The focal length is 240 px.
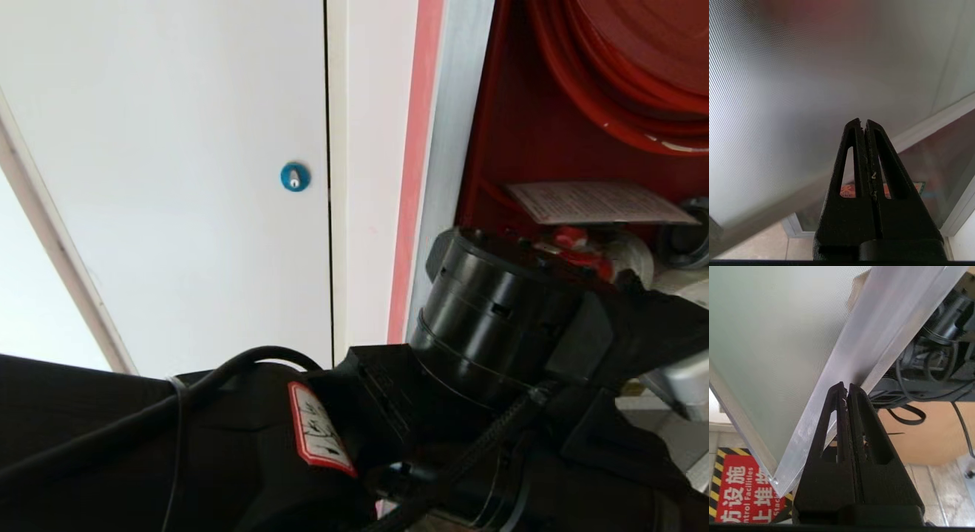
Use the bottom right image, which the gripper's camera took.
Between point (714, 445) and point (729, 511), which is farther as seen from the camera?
point (714, 445)

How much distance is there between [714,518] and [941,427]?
47.57 inches

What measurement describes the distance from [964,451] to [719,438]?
1.549 meters

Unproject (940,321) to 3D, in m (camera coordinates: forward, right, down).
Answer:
(0.275, 0.108, -0.086)

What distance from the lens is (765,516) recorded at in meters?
1.159

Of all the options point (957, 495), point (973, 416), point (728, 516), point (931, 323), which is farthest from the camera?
point (957, 495)

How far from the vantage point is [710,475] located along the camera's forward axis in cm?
115.4

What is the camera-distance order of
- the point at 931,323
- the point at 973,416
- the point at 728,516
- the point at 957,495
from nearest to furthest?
the point at 931,323 → the point at 728,516 → the point at 973,416 → the point at 957,495

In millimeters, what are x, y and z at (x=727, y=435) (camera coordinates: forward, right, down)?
(1297, -639, 206)

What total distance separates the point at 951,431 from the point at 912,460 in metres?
0.413

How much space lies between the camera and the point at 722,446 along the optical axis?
1253mm

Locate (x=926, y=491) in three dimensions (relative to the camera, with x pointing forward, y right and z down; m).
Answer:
(1.626, 0.553, 0.612)

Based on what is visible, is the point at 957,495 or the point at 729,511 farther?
the point at 957,495

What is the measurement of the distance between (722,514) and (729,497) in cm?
7.8

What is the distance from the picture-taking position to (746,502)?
115.8 centimetres

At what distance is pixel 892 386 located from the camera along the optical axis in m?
0.333

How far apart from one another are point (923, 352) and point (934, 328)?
0.103 feet

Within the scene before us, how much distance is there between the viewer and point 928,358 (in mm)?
302

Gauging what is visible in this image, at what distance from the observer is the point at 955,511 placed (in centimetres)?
163.0

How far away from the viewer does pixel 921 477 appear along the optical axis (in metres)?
1.678

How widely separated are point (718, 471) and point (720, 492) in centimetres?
10.7

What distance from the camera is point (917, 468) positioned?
67.46 inches

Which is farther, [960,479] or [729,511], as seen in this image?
[960,479]
